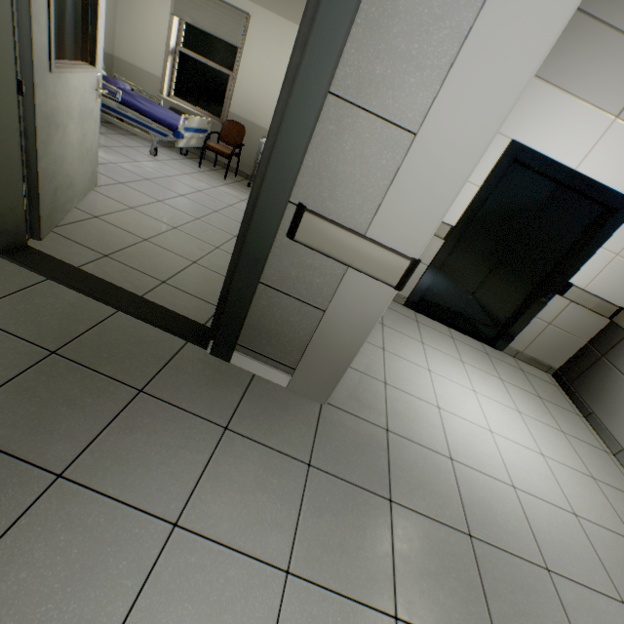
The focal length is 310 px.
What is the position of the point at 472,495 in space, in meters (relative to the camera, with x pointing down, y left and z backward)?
(1.18, -1.03, -2.01)

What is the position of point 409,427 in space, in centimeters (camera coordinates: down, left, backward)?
(85, -72, -229)

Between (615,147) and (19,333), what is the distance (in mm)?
5053

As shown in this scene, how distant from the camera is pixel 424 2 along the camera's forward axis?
3.80ft

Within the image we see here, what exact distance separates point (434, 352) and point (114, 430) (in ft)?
9.87

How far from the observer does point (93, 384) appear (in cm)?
161

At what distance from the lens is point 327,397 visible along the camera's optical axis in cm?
210

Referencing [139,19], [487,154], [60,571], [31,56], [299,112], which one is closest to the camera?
[60,571]

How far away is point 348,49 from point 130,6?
22.3 ft

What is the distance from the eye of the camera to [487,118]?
1264 mm

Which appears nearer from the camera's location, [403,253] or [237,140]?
[403,253]

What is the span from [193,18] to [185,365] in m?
6.42

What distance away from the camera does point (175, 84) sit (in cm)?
596

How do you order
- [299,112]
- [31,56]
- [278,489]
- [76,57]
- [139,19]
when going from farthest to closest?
[139,19] > [76,57] > [31,56] > [278,489] > [299,112]

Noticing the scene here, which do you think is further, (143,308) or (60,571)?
(143,308)

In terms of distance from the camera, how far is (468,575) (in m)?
1.58

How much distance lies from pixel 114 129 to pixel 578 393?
26.8ft

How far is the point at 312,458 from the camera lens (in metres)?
1.76

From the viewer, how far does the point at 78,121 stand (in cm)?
254

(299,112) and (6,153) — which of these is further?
(6,153)

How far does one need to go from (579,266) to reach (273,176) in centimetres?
385

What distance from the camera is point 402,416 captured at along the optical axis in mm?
2355

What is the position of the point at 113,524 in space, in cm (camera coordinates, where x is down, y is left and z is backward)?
(81, 76, -119)
